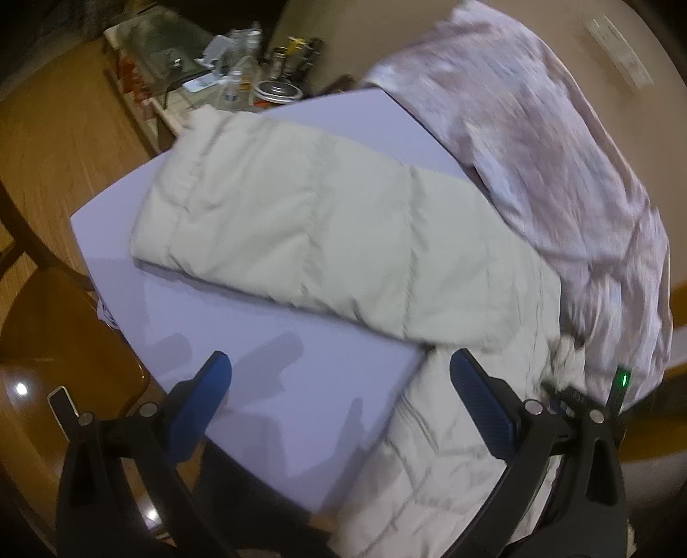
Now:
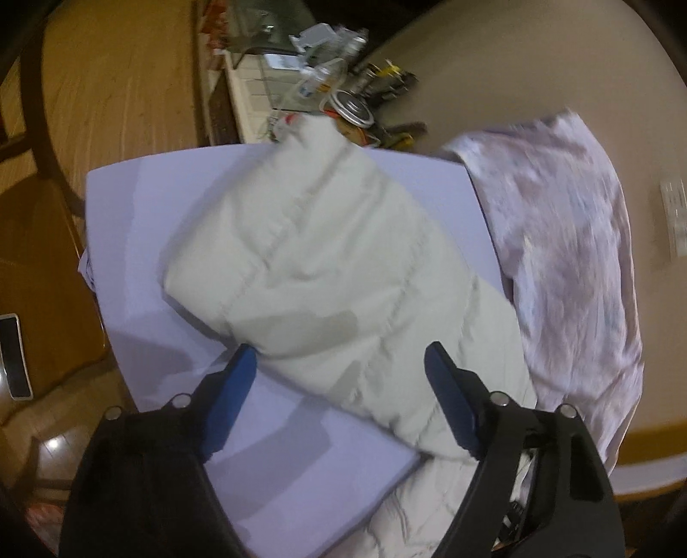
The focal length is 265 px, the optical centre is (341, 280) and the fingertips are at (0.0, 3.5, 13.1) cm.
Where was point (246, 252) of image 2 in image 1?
[172, 207]
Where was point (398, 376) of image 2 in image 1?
[334, 261]
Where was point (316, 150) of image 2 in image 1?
[202, 127]
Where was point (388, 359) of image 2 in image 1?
[318, 249]
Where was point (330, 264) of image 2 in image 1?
[231, 190]
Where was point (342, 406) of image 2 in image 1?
[293, 303]
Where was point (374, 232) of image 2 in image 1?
[267, 159]
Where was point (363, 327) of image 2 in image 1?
[282, 229]
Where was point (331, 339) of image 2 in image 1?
[254, 244]
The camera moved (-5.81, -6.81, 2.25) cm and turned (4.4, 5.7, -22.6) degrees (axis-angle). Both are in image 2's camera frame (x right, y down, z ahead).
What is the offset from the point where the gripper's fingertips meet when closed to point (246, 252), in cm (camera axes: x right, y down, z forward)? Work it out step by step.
In image 1: (172, 207)
Lens distortion: too large to triangulate
Depth by eye ≈ 11.9 cm
Right of the camera ≈ -4.5 cm
Down from the camera ≈ -1.3 cm
Offset = (right, down, depth) - fingertips = (-4.5, -1.3, 11.9) - (0.0, 3.5, 13.1) = (-4.5, -4.8, -1.2) cm
Would the fingertips close on that exact spot? no
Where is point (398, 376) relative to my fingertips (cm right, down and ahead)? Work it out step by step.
In image 1: (334, 261)
Lens distortion: small
Without the rotation = (334, 261) rotated by (-4.4, -5.7, 22.6) degrees = (312, 274)
Shift in y = 274 - 376 = -102 px
Pixels from centre = 274 - 280 = -6 px
Depth = (focal length · move down - pixels from centre · move ahead) / shift = (265 · (-6.81) - (-6) · 2.25) / (-102) = (-1804.65 - (-13.5)) / (-102) = -1791.15 / (-102) = 17.6 cm
Right of the camera ≈ 4.0 cm
Down from the camera ≈ 6.8 cm
Offset = (right, down, depth) - fingertips = (4.0, 6.8, 17.6) - (0.0, 3.5, 13.1) = (4.0, 3.3, 4.5) cm
Would the fingertips close on that exact spot? no
